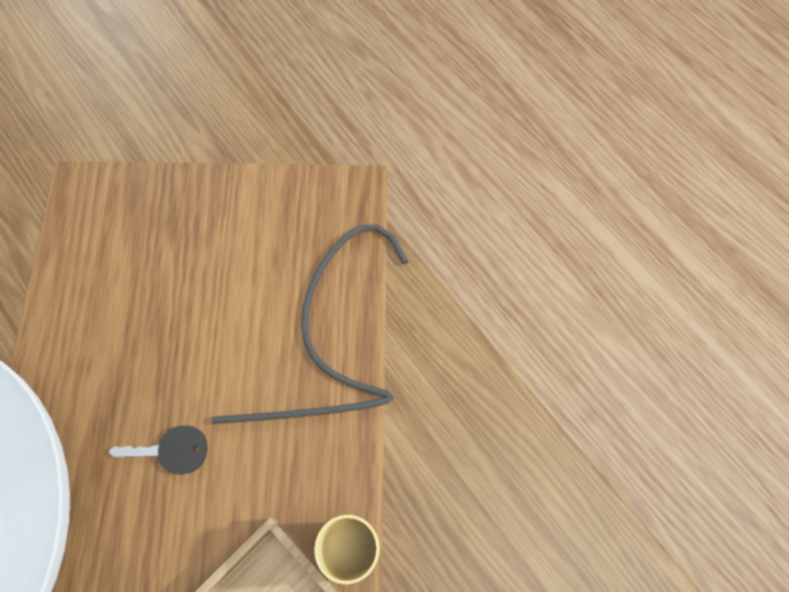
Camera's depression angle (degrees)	69 deg
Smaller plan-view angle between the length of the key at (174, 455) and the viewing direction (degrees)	78 deg
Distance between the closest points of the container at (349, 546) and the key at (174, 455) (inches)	3.4 inches
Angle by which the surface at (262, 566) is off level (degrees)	0 deg
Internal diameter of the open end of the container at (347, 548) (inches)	1.1 inches
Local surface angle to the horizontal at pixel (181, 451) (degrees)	0 deg
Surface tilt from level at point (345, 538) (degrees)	0 deg
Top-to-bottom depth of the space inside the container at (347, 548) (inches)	1.9 inches
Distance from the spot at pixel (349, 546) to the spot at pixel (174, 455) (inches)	4.5 inches
